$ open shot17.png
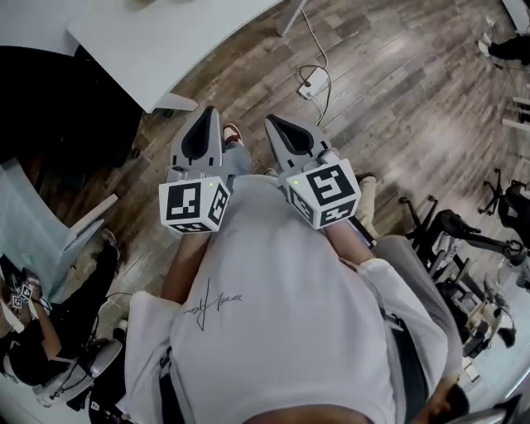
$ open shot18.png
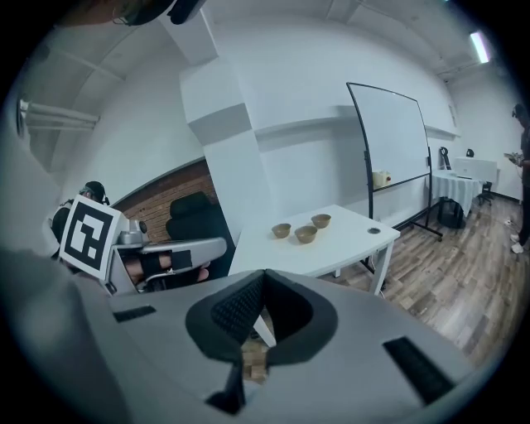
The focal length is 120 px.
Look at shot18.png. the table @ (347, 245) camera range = 45.6 cm
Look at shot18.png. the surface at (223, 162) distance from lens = 87.4 cm
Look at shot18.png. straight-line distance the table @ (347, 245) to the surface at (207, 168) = 117.9 cm
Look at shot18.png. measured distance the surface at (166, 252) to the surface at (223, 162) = 88.4 cm
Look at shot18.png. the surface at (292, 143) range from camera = 100.2 cm
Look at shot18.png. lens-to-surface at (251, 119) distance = 81.8 cm
